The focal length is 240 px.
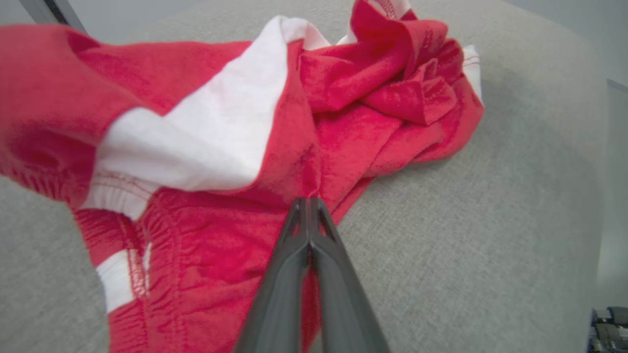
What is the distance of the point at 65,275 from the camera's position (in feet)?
0.346

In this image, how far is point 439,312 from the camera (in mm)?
123

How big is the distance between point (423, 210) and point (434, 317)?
6.3 cm

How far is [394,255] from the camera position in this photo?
0.137 meters

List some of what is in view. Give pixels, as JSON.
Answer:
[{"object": "garment", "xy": [220, 132]}]

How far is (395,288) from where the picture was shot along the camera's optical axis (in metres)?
0.127

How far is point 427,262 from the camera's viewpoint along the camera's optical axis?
0.451 ft

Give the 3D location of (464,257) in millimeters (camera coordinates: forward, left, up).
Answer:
(141, -89, -42)

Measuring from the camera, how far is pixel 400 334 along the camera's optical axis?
116 millimetres

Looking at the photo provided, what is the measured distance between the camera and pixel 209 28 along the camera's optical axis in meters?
0.262

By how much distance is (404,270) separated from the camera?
0.133 metres

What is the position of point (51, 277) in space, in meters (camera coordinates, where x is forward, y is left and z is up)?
(0.105, 0.123, -0.042)

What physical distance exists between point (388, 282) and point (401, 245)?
0.024m

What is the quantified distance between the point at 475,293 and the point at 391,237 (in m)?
0.053
